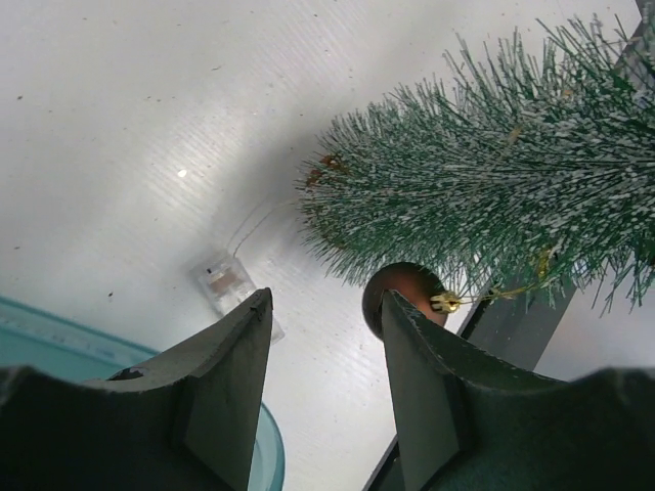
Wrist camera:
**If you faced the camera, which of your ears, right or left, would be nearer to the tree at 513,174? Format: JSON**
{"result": "left"}

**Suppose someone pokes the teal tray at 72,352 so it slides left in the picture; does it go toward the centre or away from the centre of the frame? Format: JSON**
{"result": "away from the centre"}

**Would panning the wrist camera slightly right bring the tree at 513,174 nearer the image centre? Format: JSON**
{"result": "yes"}

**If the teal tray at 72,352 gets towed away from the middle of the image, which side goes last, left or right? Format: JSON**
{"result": "right"}

